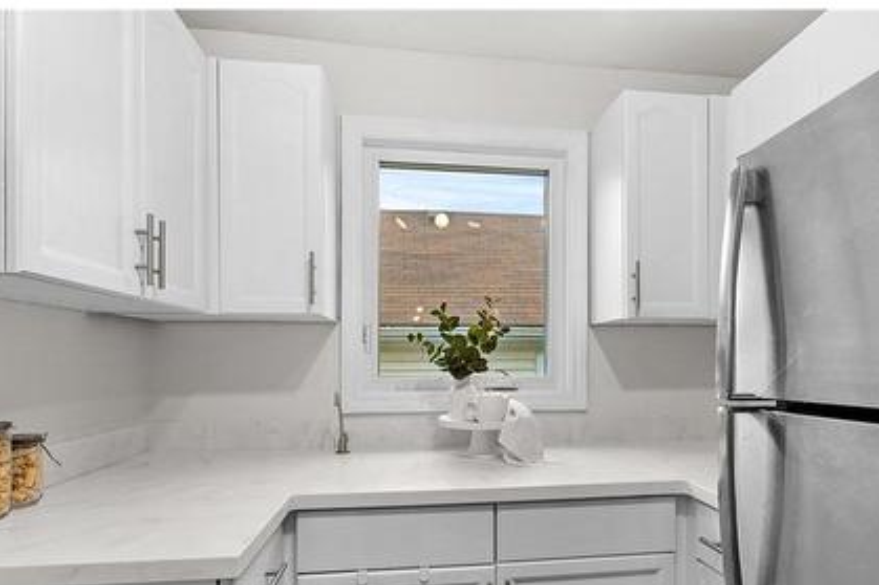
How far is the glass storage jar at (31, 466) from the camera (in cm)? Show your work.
Edges: (28, 432), (29, 505)
True size ≈ 15.8 cm
Size in the image = √((29 - 28)² + (505 - 432)²) = 73 px
Focal length ≈ 570 px
Distance = focal length × true size / size in the image = 570 × 15.8 / 73 = 123.4 cm
